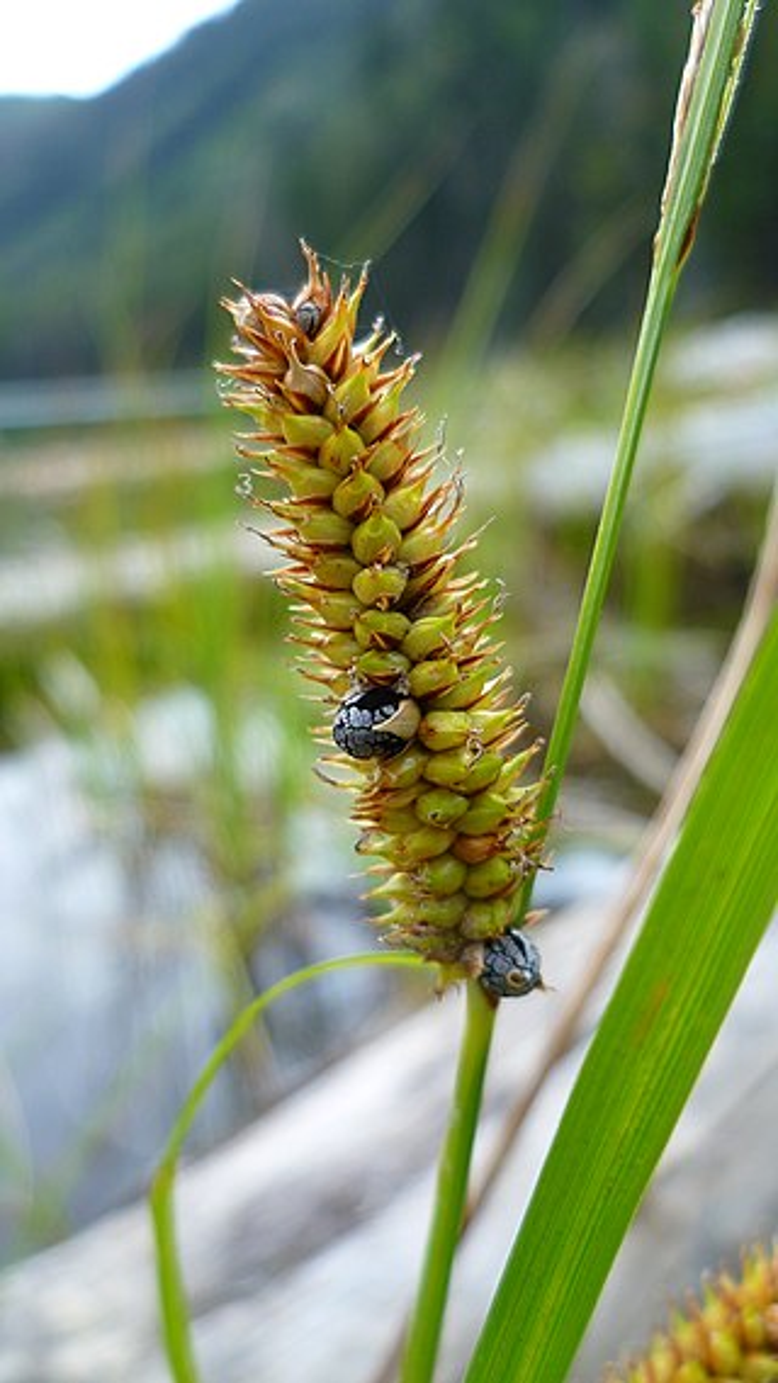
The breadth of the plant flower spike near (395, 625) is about 11 mm.
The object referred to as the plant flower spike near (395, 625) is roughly 45 mm long.
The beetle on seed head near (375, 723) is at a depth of 120 mm.
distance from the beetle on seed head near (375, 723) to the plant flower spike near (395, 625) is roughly 6 mm
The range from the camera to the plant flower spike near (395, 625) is 121 mm.
